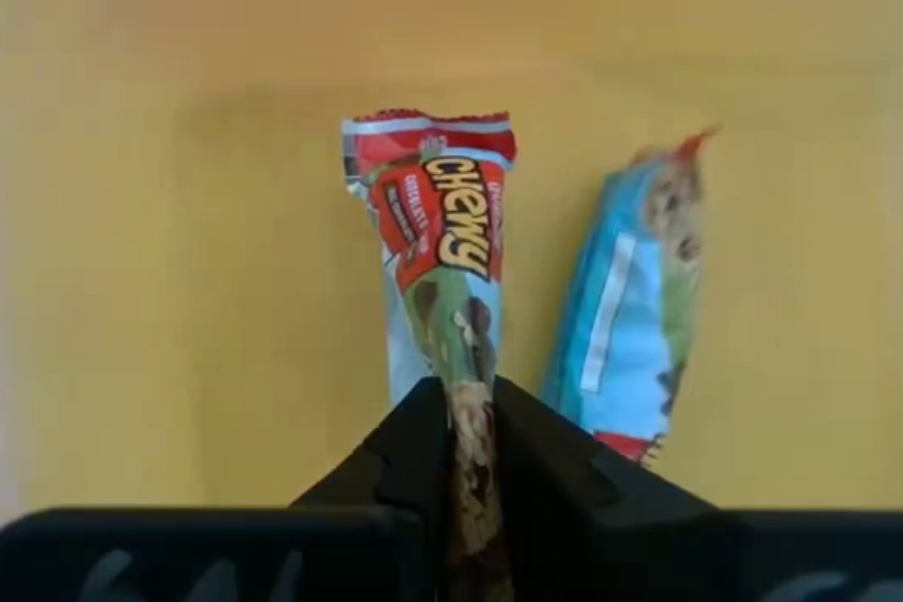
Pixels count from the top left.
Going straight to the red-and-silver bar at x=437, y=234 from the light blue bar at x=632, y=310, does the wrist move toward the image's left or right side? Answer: left
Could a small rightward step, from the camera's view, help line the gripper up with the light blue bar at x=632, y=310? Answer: yes
